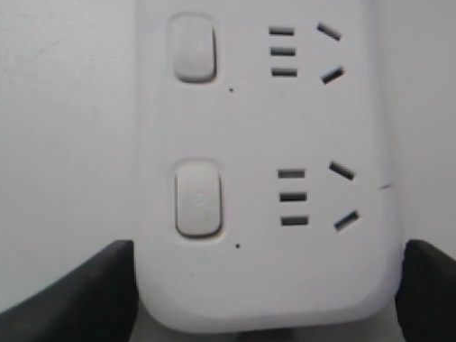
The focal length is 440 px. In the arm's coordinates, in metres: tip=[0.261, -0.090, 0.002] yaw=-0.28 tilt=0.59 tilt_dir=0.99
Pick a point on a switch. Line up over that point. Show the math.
Switch: at (199, 215)
Where the gripper would land: (273, 290)
Error right in the image ≈ -0.020 m
Error up in the image ≈ 0.019 m
Image right, in the arm's axes = (cos(yaw), sin(yaw)) = (cos(-0.28), sin(-0.28)) = (0.961, -0.276)
Image up, in the arm's axes = (-sin(yaw), cos(yaw)) = (0.276, 0.961)
Move = error right × image right + error up × image up = -0.020 × (0.961, -0.276) + 0.019 × (0.276, 0.961) = (-0.014, 0.024) m
Target = tip + move = (0.261, -0.090) + (-0.014, 0.024) = (0.247, -0.066) m
Distance to move = √((-0.014)² + 0.024²) = 0.028 m
Lined up to begin with (within 0.02 m)? 0.028 ≥ 0.02, so no
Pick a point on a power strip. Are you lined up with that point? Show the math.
Power strip: at (267, 230)
Where the gripper would land: (273, 290)
Error right in the image ≈ -0.003 m
Error up in the image ≈ 0.016 m
Image right, in the arm's axes = (cos(yaw), sin(yaw)) = (cos(-0.28), sin(-0.28)) = (0.961, -0.276)
Image up, in the arm's axes = (-sin(yaw), cos(yaw)) = (0.276, 0.961)
Move = error right × image right + error up × image up = -0.003 × (0.961, -0.276) + 0.016 × (0.276, 0.961) = (0.002, 0.016) m
Target = tip + move = (0.261, -0.090) + (0.002, 0.016) = (0.263, -0.074) m
Distance to move = √(0.002² + 0.016²) = 0.016 m
Lined up (within 0.02 m)? 0.016 < 0.02, so yes
